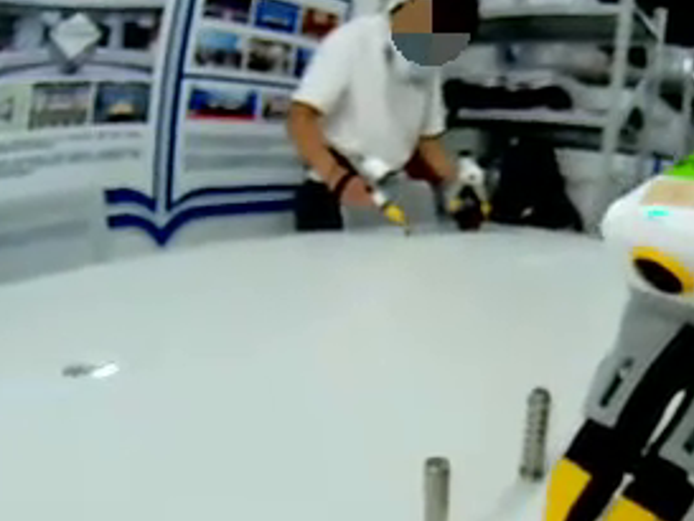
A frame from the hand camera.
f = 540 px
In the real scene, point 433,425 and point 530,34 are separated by 124 inches, point to point.
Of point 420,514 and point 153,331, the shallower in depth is point 420,514.
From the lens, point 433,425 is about 15 inches away.
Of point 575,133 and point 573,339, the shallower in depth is point 573,339.
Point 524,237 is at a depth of 60 inches.
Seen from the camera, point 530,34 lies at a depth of 117 inches.
